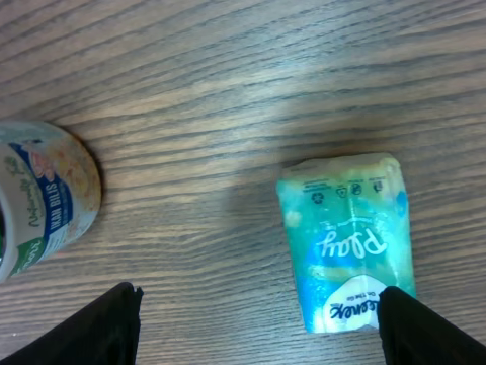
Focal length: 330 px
Query: Teleop check — nudging the hand 3 cm forward, would it still be short of the snack bag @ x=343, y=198?
[A] No
[B] Yes
Result: B
Query: you're the gripper. is the green-lidded jar @ x=23, y=187 less than 17 cm from your fingertips?
[A] Yes
[B] No
Result: A
Query: Is the gripper more to the left than the snack bag is?
[A] Yes
[B] No
Result: A
